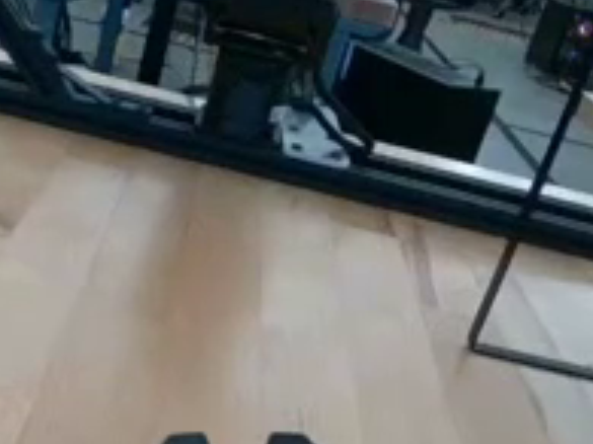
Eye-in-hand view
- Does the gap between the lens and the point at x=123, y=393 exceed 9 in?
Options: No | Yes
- Yes
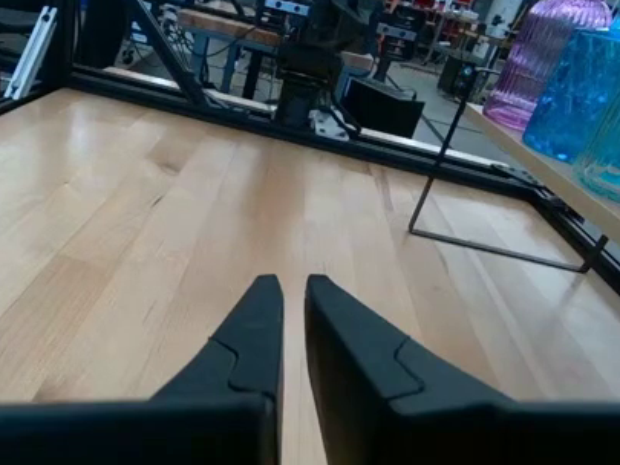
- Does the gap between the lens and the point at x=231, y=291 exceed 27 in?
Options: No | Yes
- No
